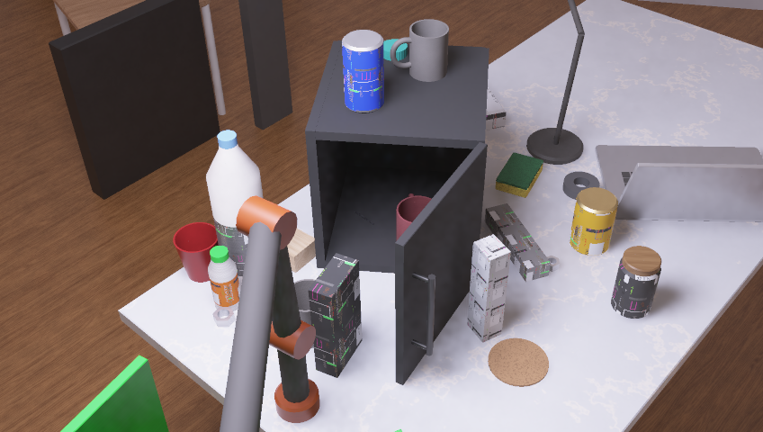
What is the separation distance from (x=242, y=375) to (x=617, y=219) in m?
0.994

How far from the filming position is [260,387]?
909mm

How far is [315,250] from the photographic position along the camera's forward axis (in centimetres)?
156.4

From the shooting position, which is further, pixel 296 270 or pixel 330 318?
pixel 296 270

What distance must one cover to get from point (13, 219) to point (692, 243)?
2.046 meters

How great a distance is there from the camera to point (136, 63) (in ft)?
8.633

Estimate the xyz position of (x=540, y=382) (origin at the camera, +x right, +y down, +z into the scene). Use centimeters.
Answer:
(25.4, 26.7, 138.6)

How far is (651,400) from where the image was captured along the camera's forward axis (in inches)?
54.25

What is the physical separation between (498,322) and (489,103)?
0.647m

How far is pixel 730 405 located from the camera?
7.015 feet

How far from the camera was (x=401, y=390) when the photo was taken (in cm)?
137.9

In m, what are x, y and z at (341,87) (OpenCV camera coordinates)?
(-0.069, -0.220, 1.489)

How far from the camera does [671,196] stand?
5.204ft

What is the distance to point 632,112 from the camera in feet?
6.440

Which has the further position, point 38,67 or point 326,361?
point 38,67

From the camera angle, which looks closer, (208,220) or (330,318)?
(330,318)

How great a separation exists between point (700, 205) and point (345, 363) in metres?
0.732
